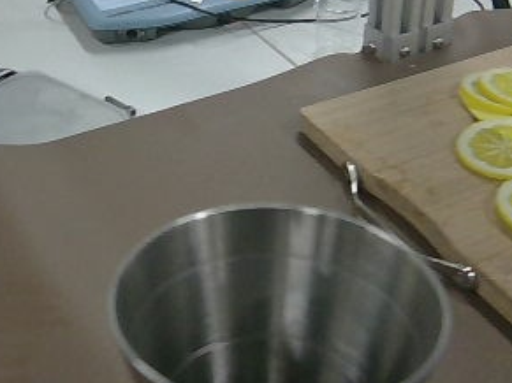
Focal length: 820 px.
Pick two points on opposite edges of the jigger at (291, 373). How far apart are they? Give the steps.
True size ≈ 5.2 cm
Endpoints: (132, 373), (428, 373)
Apparent size = 428 - 132 = 296 px
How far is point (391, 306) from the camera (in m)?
0.168
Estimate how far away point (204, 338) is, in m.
0.183
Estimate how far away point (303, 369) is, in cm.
18.5
